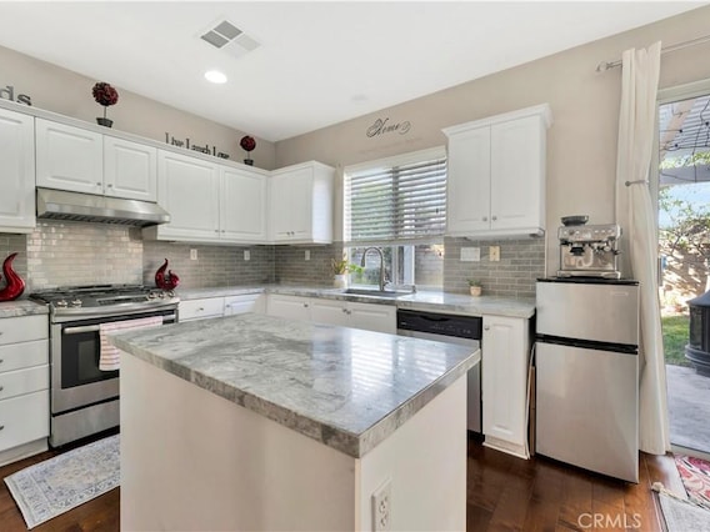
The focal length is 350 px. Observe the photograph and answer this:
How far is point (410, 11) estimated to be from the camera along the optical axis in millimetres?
2125

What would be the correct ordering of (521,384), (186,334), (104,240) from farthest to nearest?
(104,240), (521,384), (186,334)

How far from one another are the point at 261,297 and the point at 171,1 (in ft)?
8.07

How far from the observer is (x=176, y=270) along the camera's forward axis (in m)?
3.53

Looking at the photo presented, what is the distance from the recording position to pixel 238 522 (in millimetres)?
927

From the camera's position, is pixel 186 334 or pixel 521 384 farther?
pixel 521 384

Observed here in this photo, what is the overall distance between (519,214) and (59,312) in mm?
3138

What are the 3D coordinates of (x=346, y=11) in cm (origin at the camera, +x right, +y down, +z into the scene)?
(-5, -156, 211)

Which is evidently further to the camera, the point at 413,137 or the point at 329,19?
the point at 413,137

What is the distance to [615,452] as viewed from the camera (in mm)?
1909

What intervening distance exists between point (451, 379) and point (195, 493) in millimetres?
856

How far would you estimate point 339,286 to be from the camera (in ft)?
11.9

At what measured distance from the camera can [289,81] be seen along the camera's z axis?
9.69ft

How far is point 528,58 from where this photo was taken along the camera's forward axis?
8.62 feet

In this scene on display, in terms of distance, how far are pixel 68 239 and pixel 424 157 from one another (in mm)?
3091

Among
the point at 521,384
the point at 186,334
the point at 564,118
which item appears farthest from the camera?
the point at 564,118

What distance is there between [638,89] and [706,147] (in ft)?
1.80

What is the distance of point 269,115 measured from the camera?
366 centimetres

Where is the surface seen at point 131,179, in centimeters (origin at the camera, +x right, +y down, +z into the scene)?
(-186, -72, 288)

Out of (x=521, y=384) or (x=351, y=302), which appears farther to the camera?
(x=351, y=302)

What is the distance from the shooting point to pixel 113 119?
3058mm

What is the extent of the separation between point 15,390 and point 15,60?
2360 millimetres

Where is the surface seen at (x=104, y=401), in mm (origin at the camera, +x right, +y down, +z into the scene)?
(-1773, 959, 2445)
